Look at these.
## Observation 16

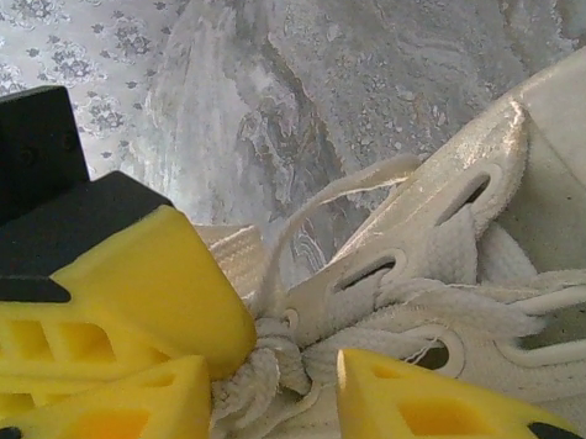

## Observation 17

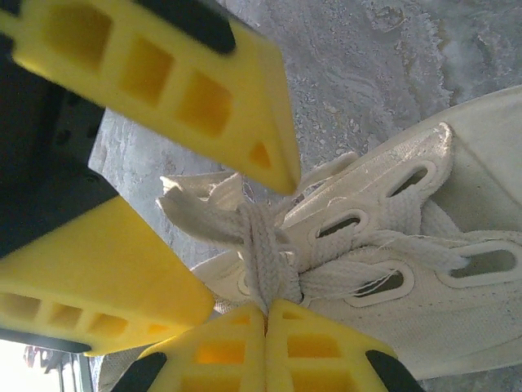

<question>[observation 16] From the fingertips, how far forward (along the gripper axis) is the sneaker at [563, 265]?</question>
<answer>9 millimeters</answer>
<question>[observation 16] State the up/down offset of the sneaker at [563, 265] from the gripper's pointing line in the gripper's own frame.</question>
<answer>up: 19 millimeters</answer>
